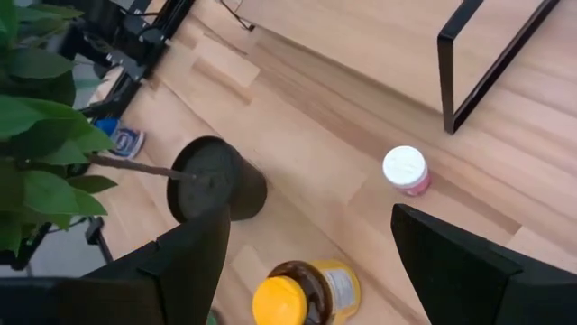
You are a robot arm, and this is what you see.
the yellow cap up/down offset (gripper frame) ... Down by 13.2 cm
the white-capped pink bottle distance to camera ... 27.4 cm
TCP lateral offset to the white-capped pink bottle ... Right by 9.9 cm
forward reach from the gripper tips to the yellow cap ... 9.5 cm
range to the black plant pot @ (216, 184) ... 37.9 cm
